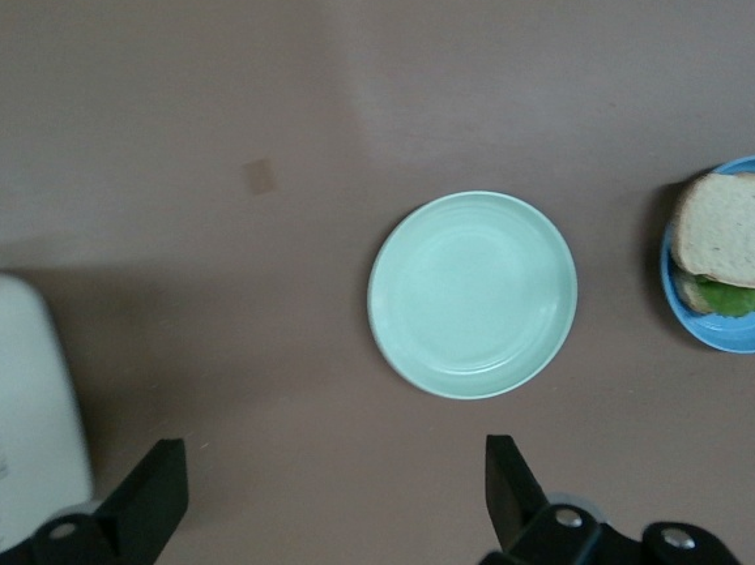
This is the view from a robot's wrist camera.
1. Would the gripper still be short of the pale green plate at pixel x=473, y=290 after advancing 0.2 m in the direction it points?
yep
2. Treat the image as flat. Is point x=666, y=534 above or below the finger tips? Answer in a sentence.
In the image, point x=666, y=534 is below the finger tips.
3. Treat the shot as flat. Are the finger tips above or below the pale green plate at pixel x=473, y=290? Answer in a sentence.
In the shot, the finger tips are below the pale green plate at pixel x=473, y=290.
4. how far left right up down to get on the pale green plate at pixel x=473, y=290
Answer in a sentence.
Jog 0.109 m to the right and 0.001 m up.
